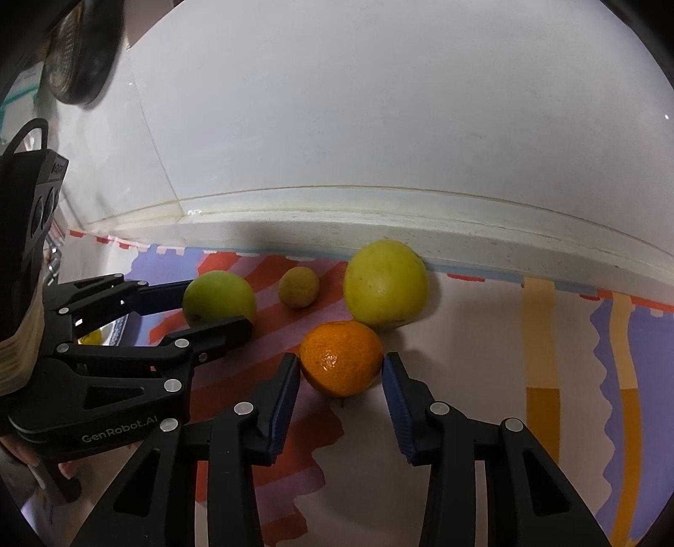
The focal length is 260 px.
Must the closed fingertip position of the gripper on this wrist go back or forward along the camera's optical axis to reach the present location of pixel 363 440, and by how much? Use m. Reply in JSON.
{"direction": "back", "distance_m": 0.018}

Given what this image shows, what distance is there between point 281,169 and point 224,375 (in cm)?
14.4

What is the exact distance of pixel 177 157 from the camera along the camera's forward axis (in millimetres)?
179

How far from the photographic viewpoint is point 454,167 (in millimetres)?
128

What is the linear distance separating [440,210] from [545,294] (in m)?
0.09

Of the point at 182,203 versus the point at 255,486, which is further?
the point at 182,203

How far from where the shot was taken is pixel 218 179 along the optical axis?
0.615ft

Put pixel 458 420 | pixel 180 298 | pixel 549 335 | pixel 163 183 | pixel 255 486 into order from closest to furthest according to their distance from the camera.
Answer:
1. pixel 458 420
2. pixel 255 486
3. pixel 549 335
4. pixel 180 298
5. pixel 163 183

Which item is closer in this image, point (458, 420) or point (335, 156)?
point (458, 420)

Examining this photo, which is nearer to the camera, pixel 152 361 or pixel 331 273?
pixel 152 361

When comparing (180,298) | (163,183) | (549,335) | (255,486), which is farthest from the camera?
(163,183)

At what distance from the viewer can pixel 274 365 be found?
148mm

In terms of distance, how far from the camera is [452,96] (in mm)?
98

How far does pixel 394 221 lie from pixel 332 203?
0.05 metres

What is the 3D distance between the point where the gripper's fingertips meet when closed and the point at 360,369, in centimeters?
2.3

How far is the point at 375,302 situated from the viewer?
5.04 inches

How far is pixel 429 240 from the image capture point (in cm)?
15.4

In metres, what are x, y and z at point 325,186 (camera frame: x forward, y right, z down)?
(0.168, -0.011, -0.071)

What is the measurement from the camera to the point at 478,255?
14.7cm

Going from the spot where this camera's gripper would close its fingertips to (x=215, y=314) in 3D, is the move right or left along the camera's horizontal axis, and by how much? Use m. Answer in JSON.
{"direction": "left", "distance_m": 0.072}

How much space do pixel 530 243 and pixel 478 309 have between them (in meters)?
0.06

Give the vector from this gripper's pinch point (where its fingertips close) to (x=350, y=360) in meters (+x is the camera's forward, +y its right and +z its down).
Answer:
(-0.022, 0.003, -0.006)

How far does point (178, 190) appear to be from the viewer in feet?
0.69

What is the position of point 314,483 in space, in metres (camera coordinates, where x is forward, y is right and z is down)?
(0.098, -0.013, 0.092)

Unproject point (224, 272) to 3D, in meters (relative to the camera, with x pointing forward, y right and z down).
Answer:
(0.151, -0.073, -0.011)

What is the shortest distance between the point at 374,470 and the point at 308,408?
0.05m

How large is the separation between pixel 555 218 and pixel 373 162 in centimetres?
12.4
